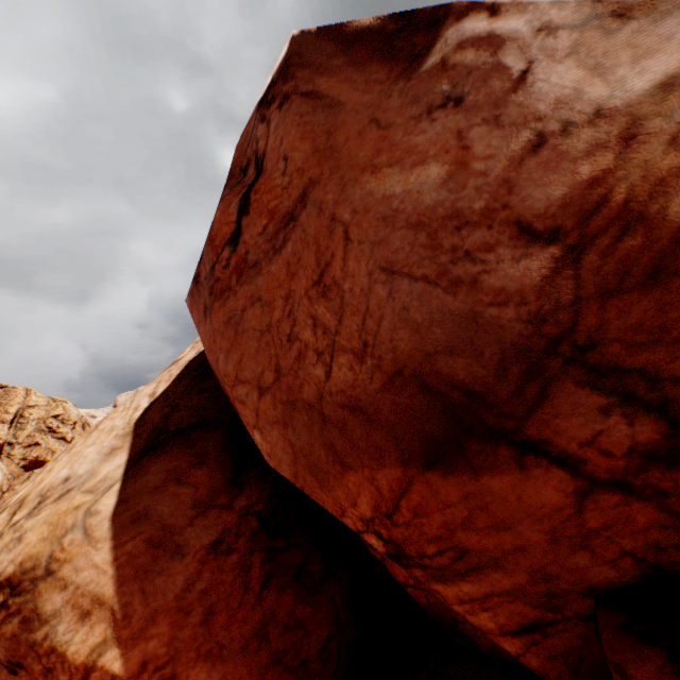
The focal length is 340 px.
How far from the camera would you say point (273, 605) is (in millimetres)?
7258

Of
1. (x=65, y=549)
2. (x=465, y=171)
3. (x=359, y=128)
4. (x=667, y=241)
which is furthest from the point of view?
(x=65, y=549)

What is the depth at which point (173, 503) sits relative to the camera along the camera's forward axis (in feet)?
23.7

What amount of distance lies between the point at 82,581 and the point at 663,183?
10990mm

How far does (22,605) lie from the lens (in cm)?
677

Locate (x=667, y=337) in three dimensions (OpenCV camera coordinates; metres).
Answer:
(3.04, -0.02, 3.15)

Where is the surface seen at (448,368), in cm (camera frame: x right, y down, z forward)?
(129, 33, 402)

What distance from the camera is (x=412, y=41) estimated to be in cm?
479

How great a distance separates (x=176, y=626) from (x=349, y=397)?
593 centimetres

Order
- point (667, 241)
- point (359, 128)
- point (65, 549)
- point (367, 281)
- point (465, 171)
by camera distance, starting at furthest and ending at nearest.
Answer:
1. point (65, 549)
2. point (359, 128)
3. point (367, 281)
4. point (465, 171)
5. point (667, 241)

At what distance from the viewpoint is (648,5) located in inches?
136

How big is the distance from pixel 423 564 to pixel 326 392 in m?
2.97

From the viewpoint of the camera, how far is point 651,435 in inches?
133

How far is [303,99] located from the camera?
19.3 ft

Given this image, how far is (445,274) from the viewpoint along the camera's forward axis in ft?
12.8

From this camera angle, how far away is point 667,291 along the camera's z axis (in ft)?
10.1

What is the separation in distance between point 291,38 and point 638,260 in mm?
6424

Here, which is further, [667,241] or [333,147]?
[333,147]

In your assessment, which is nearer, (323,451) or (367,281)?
(367,281)

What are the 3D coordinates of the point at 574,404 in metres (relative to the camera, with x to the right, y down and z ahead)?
(2.37, 0.65, 3.45)

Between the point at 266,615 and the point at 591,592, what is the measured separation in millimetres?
6034

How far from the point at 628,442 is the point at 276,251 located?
560 cm

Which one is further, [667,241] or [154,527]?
[154,527]
